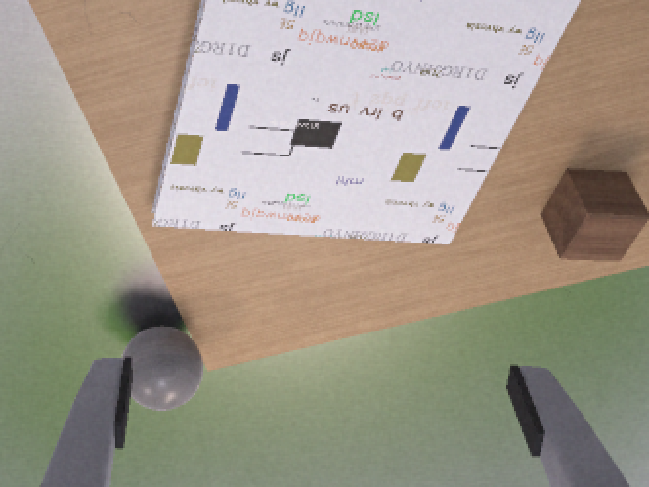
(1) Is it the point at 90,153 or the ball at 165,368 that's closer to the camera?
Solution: point at 90,153
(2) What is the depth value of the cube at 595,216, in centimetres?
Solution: 55.6
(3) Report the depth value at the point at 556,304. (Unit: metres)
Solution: 0.674
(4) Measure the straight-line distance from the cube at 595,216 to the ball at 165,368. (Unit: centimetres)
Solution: 24.6
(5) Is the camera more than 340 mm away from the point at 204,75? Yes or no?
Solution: Yes.
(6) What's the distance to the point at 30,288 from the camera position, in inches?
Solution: 22.7
